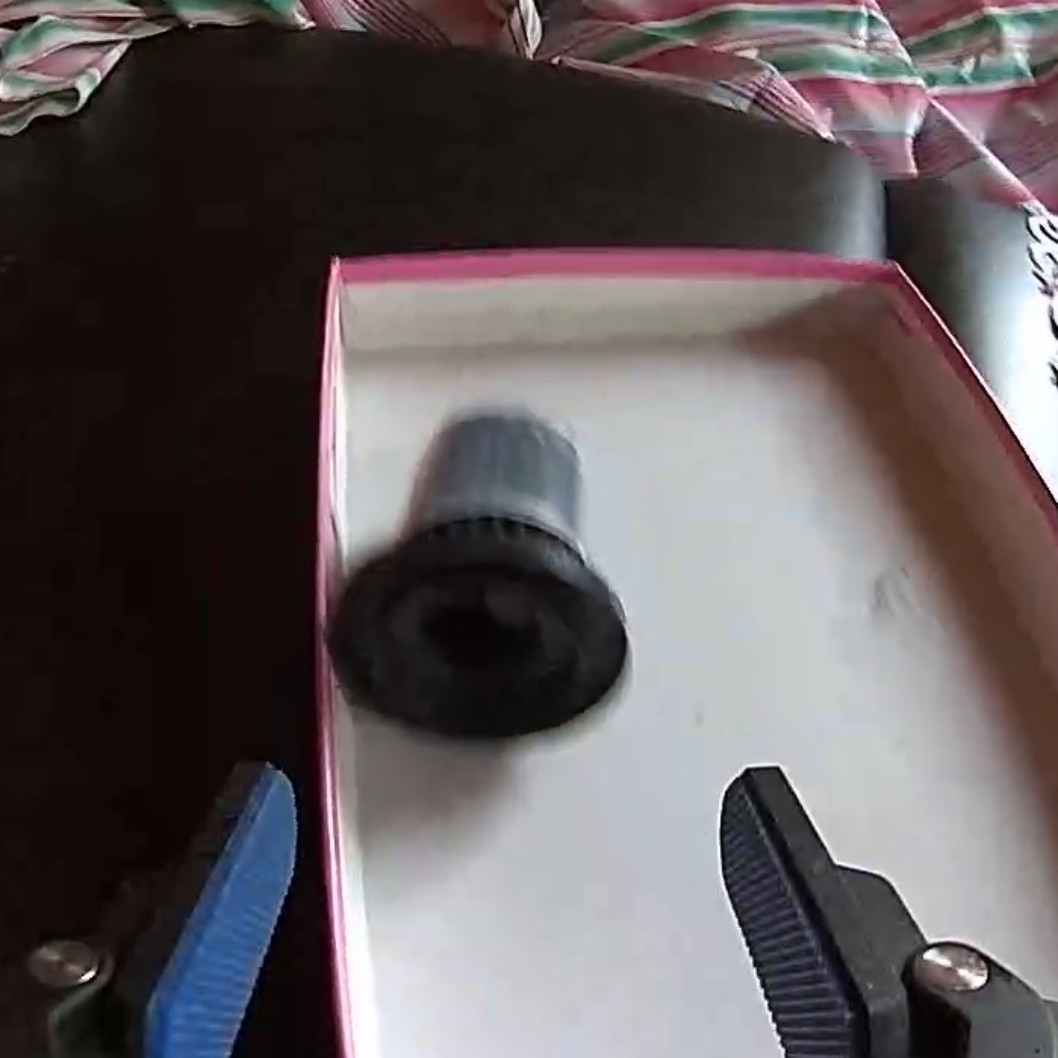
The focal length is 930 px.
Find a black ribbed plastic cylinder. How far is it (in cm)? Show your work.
Pixel: (480, 571)
Edges: (328, 625), (585, 550)
Span in pixels = √((585 − 328)² + (625 − 550)²) = 268 px
True span ≈ 5.2 cm
Distance from the camera = focal length × true span ÷ span in pixels = 930 × 5.2 ÷ 268 = 18.0 cm
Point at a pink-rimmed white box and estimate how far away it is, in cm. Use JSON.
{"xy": [815, 749], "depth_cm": 20.3}
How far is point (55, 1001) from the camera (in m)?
0.066
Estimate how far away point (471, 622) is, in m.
0.186
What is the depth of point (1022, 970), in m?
0.168
